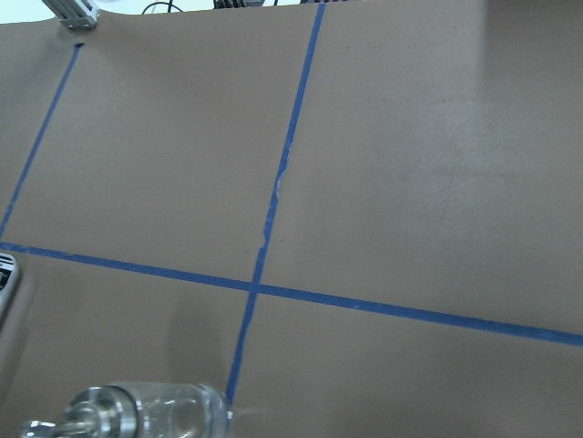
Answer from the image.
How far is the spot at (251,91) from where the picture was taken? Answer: The camera is 556 millimeters from the spot at (251,91).
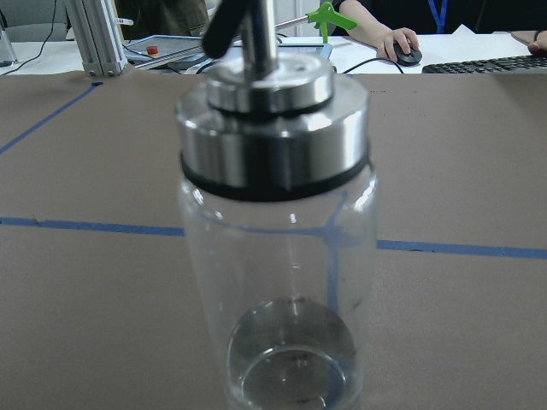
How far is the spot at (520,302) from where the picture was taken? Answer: The camera is 248 millimeters from the spot at (520,302).
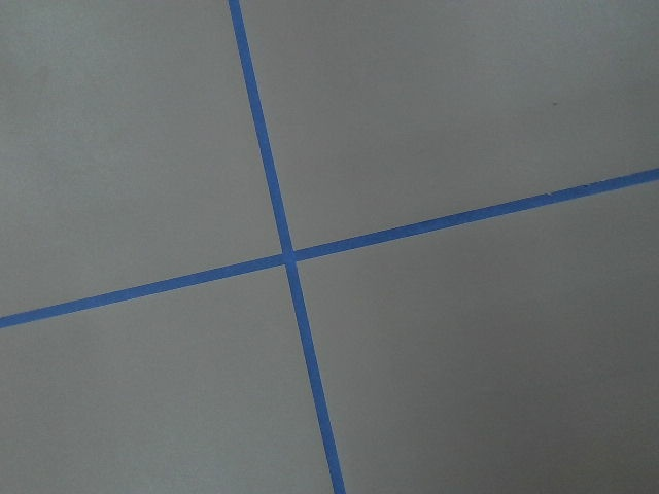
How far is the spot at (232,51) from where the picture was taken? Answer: The camera is 441 millimeters from the spot at (232,51).
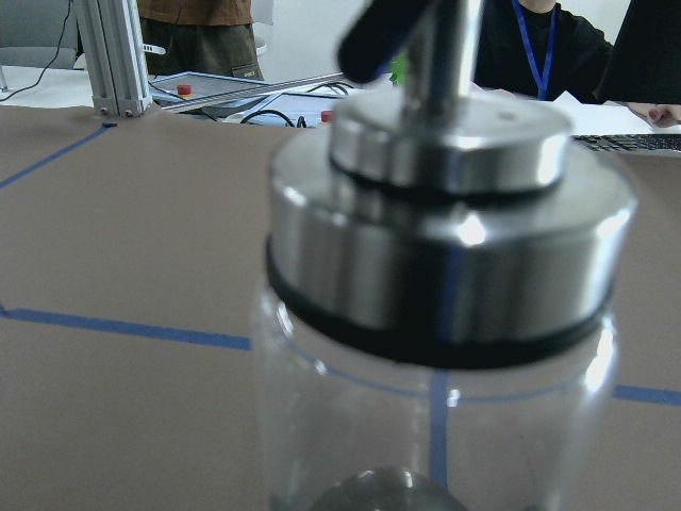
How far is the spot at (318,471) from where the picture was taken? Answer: The camera is 196 millimeters from the spot at (318,471).
